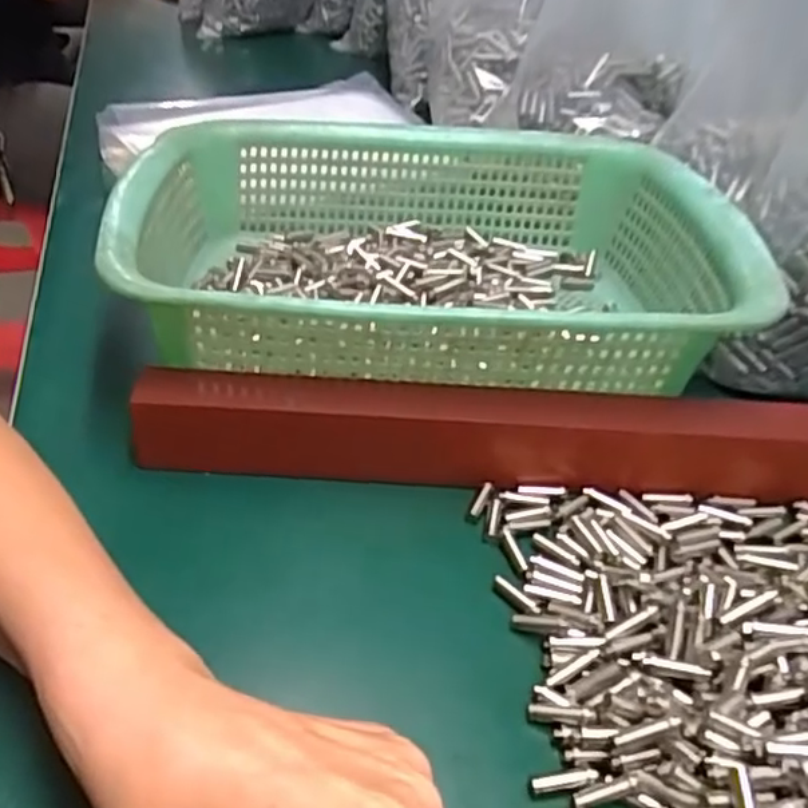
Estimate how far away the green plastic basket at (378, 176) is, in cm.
40.9
